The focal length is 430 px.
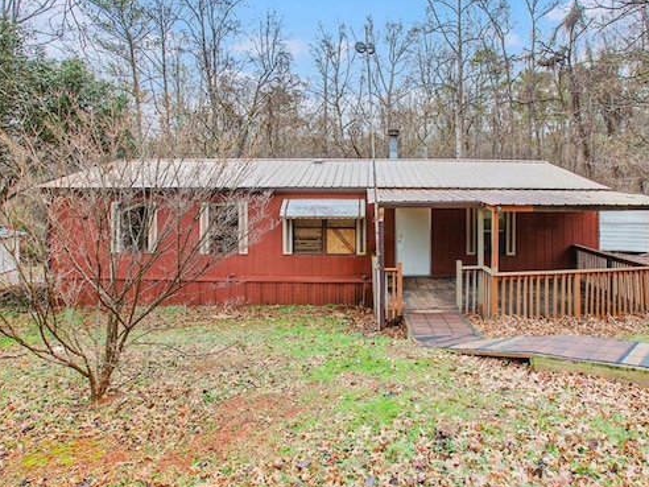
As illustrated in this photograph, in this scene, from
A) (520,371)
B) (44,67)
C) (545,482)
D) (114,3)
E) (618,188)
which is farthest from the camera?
(618,188)

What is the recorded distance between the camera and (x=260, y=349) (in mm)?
6832

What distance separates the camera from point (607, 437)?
11.6 ft

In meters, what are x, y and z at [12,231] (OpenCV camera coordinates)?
(-2.89, -0.11, 4.20)

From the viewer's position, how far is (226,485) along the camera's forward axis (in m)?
3.30

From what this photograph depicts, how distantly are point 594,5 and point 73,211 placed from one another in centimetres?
707

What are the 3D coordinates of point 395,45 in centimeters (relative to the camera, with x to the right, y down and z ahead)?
(358, -986, 2118)

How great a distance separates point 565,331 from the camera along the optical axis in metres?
7.15

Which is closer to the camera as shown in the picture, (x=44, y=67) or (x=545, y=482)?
(x=545, y=482)

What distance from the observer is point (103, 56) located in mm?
4046

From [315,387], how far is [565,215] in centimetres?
890

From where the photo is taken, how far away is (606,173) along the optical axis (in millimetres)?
19064

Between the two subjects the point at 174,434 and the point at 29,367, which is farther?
the point at 29,367

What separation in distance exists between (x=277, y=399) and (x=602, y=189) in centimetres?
967

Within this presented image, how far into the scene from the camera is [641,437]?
3.51m

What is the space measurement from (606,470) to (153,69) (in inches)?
684

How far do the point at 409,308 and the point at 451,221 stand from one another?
10.7 feet

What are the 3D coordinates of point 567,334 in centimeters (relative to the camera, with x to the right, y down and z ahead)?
(415, 155, 697)

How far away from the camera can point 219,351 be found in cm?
626

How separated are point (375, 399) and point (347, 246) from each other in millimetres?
6058

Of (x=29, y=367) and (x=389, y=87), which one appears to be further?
(x=389, y=87)

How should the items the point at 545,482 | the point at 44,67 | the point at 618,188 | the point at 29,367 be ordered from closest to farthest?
the point at 545,482 → the point at 29,367 → the point at 44,67 → the point at 618,188

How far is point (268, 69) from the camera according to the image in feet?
67.4
